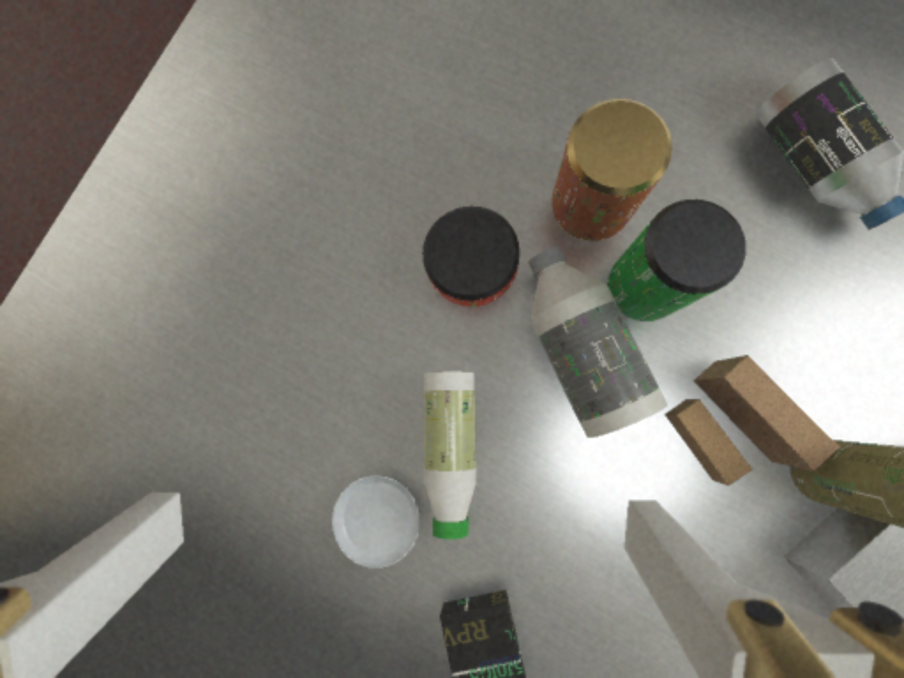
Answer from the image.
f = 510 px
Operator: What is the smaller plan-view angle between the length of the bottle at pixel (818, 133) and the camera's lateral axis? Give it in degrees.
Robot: 61
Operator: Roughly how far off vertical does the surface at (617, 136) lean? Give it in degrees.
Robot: 90
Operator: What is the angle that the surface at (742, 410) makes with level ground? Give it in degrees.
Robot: 89
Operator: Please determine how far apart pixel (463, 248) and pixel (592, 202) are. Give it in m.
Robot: 0.11
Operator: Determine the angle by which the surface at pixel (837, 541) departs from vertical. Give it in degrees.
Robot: 0
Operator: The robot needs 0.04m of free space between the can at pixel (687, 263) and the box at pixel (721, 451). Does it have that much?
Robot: Yes
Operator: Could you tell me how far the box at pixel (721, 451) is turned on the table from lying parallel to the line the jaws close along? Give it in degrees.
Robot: 55
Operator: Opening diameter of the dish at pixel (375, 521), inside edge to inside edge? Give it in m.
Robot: 0.07
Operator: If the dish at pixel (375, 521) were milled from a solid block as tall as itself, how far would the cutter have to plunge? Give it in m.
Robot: 0.01
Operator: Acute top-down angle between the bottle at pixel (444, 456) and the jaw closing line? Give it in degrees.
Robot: 89
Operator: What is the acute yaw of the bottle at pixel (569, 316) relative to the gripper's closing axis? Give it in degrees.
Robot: 65
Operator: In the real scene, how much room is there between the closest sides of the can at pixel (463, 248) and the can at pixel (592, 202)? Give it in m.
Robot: 0.04
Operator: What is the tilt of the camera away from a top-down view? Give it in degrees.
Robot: 9
